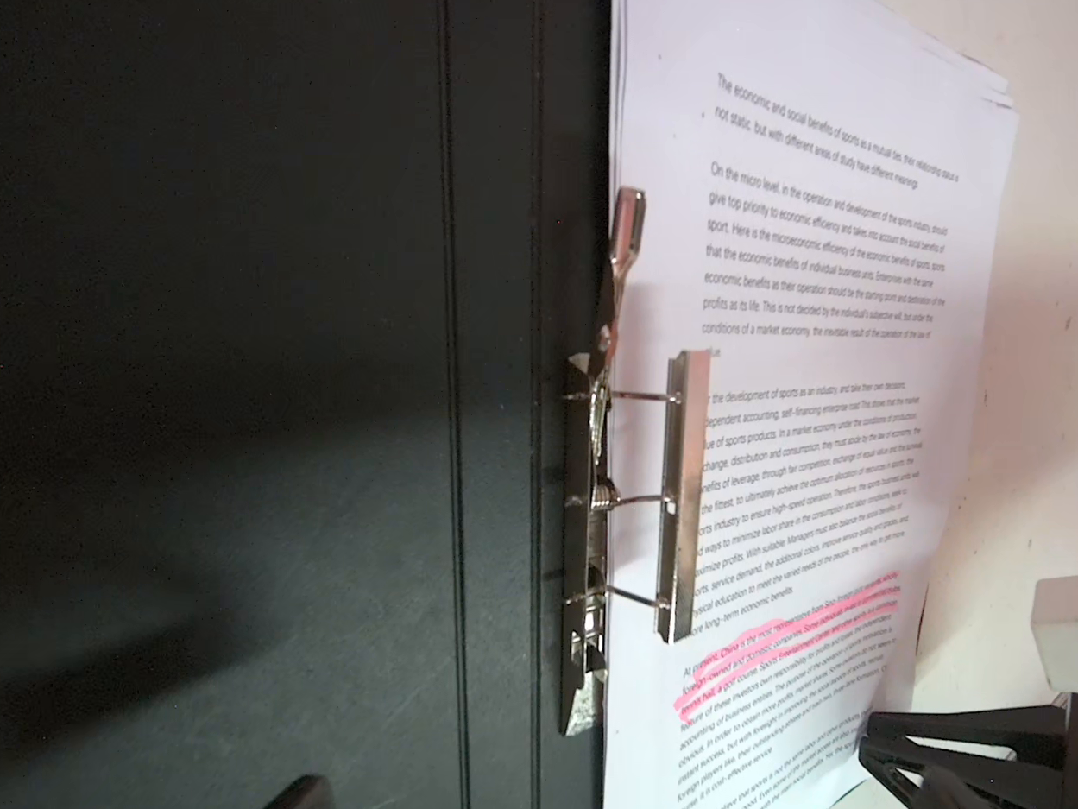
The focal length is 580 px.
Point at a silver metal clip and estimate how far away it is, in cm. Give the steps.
Location: (594, 499)
Opposite edges: (566, 461), (703, 464)
Span in the image = sqrt((703 - 566)^2 + (464 - 461)^2) = 137 px
Real span: about 3.4 cm
Depth = focal length * real span / span in the image = 580 * 3.4 / 137 = 14.4 cm
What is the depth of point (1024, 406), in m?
0.332
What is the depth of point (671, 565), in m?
0.145
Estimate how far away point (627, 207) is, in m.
0.127
